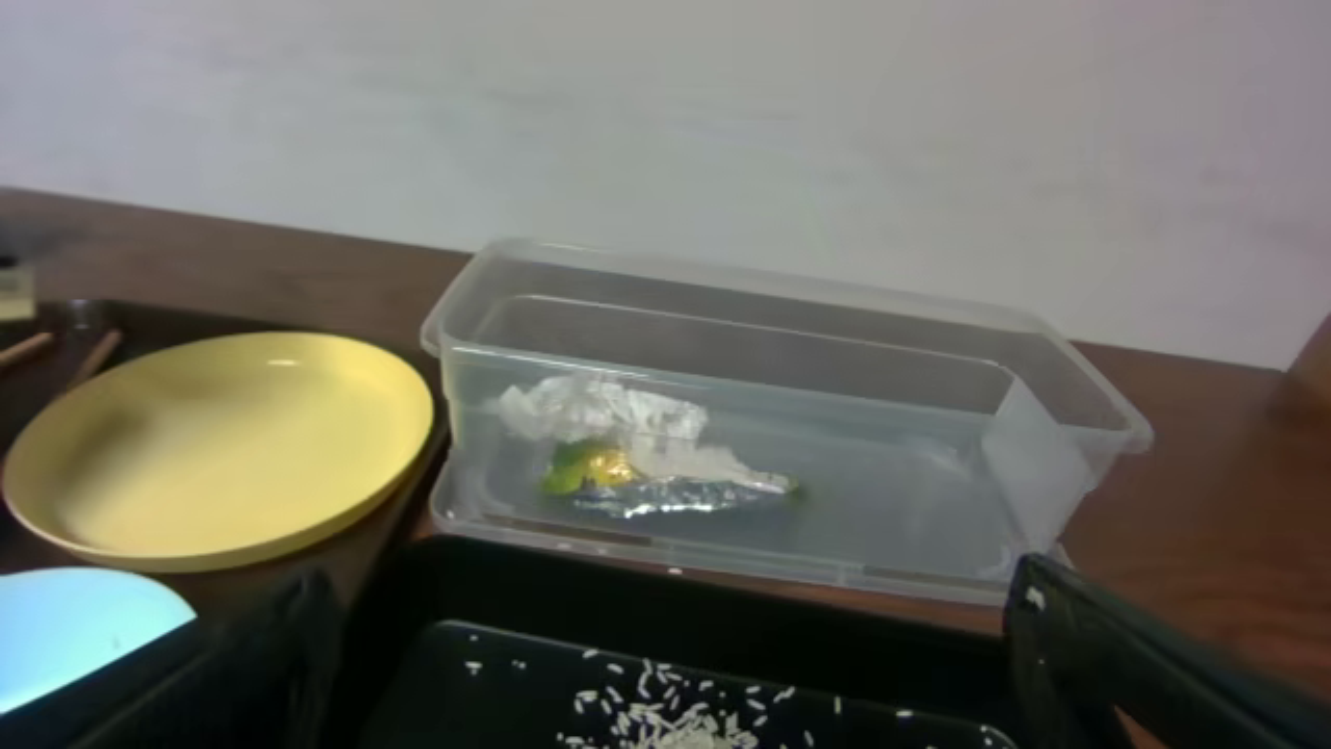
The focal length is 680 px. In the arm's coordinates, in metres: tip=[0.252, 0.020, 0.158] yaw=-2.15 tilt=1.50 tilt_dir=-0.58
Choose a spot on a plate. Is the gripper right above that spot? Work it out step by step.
Plate: pixel (219, 446)
Where the gripper would land: below the picture
Error right in the picture ≈ -0.218 m
Error up in the picture ≈ 0.218 m
Picture right, in the arm's axes = (cos(yaw), sin(yaw)) = (cos(-2.15), sin(-2.15)) = (-0.547, -0.837)
Picture up, in the arm's axes = (-sin(yaw), cos(yaw)) = (0.837, -0.547)
Move = error right × picture right + error up × picture up = -0.218 × (-0.547, -0.837) + 0.218 × (0.837, -0.547) = (0.302, 0.063) m
Goal = tip + move = (0.252, 0.020) + (0.302, 0.063) = (0.554, 0.083) m
Length of the move = √(0.302² + 0.063²) = 0.309 m
Lined up (within 0.02 m)? 0.309 ≥ 0.02, so no
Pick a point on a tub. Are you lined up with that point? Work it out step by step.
Tub: pixel (1040, 419)
Where the gripper would land: below the picture
Error right in the picture ≈ 0.208 m
Error up in the picture ≈ 0.233 m
Picture right, in the arm's axes = (cos(yaw), sin(yaw)) = (cos(-2.15), sin(-2.15)) = (-0.547, -0.837)
Picture up, in the arm's axes = (-sin(yaw), cos(yaw)) = (0.837, -0.547)
Move = error right × picture right + error up × picture up = 0.208 × (-0.547, -0.837) + 0.233 × (0.837, -0.547) = (0.081, -0.302) m
Goal = tip + move = (0.252, 0.020) + (0.081, -0.302) = (0.333, -0.282) m
Length of the move = √(0.081² + (-0.302)²) = 0.313 m
Lined up (within 0.02 m)? 0.313 ≥ 0.02, so no
